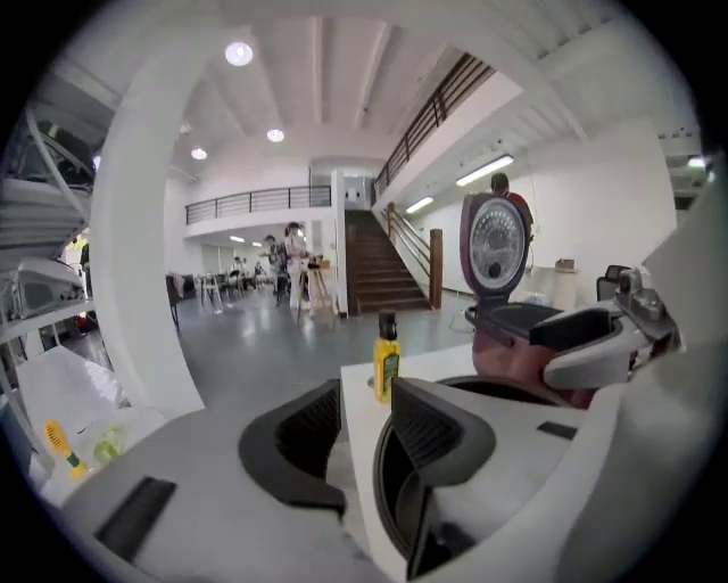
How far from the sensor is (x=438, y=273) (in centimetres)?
259.3

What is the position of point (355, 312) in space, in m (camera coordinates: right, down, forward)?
(-0.130, 0.290, 2.462)

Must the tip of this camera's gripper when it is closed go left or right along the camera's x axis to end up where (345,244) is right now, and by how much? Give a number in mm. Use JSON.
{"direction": "left", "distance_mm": 267}

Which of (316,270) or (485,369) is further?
(316,270)

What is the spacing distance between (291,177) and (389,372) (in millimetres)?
6727

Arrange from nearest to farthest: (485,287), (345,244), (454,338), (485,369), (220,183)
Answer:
(485,369) → (485,287) → (454,338) → (345,244) → (220,183)

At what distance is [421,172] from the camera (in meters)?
2.59

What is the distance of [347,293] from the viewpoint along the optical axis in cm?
239.0

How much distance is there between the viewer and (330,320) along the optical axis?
2.38 metres

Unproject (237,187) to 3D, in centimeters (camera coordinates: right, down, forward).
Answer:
(-437.9, -363.3, 452.2)

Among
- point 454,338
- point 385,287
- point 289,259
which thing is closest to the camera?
point 454,338

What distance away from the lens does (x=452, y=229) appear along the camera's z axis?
3665 millimetres

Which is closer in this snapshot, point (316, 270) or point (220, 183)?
point (316, 270)

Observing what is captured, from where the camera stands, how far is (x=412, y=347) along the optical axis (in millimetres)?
1716

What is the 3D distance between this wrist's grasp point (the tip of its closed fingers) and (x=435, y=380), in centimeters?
39.4

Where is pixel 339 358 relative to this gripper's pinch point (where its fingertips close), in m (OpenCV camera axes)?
(-0.250, 0.584, 1.480)

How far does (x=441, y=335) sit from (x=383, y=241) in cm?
298.4

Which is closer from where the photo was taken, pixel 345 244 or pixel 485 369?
pixel 485 369

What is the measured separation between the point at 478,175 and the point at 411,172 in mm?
1258

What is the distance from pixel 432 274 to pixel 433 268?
112mm

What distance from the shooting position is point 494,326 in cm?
30.3

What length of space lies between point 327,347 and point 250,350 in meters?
0.90

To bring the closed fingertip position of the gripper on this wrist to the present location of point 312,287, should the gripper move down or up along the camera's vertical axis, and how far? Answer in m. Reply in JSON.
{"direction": "up", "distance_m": 0.123}

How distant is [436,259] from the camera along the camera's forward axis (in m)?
2.54

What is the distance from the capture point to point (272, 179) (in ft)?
15.79

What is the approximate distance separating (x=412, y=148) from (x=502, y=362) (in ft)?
13.24

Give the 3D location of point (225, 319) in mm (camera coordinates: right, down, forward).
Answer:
(-2491, 482, 2562)
